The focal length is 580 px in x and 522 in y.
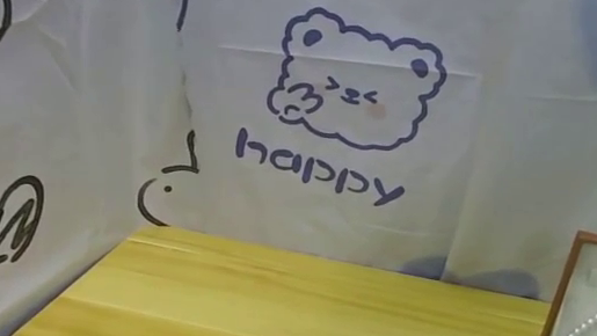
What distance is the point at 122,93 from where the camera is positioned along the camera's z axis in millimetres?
698

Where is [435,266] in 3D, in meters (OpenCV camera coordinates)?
(0.174, 0.139, 0.718)

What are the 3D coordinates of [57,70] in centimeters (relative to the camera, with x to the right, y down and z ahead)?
(-22.2, -9.7, 59.7)

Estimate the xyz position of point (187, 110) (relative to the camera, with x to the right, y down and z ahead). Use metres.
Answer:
(-0.126, -0.071, 0.716)

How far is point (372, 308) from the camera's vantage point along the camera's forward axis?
67.1 cm

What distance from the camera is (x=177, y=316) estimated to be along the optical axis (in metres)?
0.64

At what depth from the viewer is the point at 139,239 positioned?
781mm

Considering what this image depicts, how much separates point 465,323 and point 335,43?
376 millimetres

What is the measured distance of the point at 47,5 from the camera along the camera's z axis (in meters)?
0.56

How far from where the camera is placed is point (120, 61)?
0.68 m

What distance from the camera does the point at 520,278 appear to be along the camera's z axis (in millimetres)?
675

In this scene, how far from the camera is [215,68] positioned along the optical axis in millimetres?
668

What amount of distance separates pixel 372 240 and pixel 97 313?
1.077 ft

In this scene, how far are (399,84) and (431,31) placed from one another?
0.07m

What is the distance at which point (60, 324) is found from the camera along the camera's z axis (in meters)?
0.63
